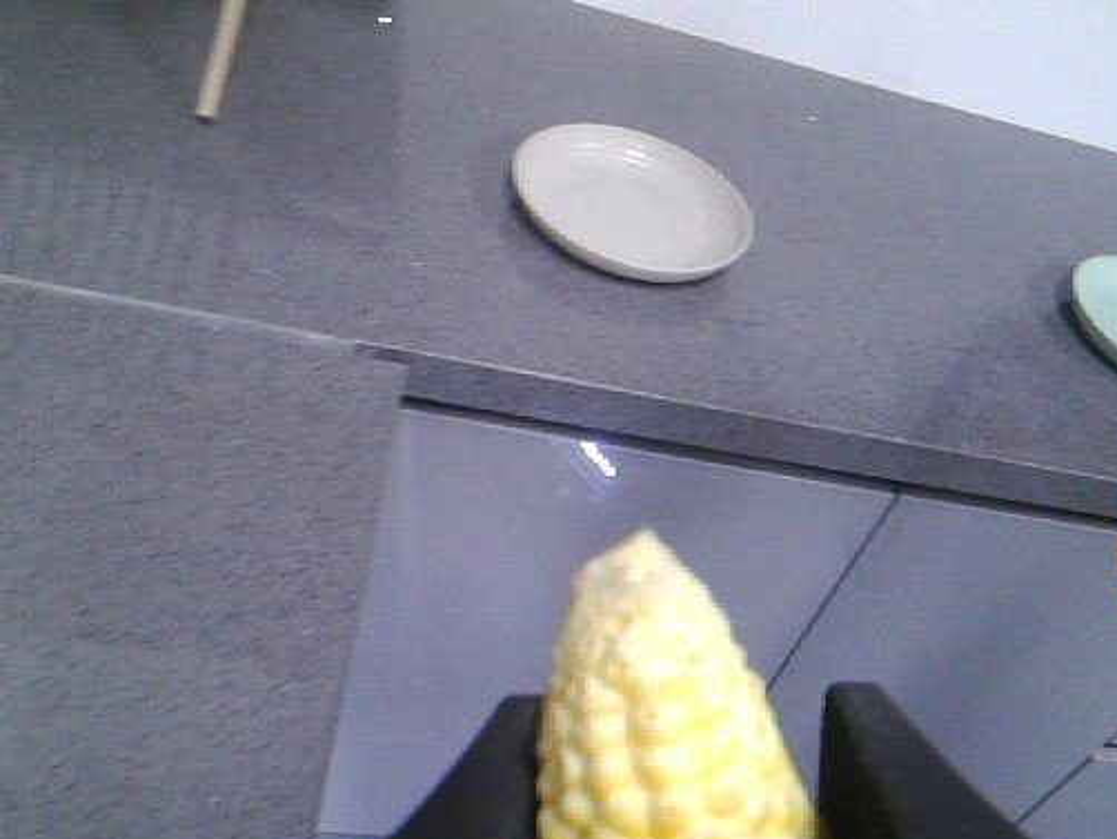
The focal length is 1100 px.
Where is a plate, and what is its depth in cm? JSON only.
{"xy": [619, 199], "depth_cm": 89.9}
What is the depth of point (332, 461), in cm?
62.7
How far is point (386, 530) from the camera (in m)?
0.847
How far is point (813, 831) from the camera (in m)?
0.089
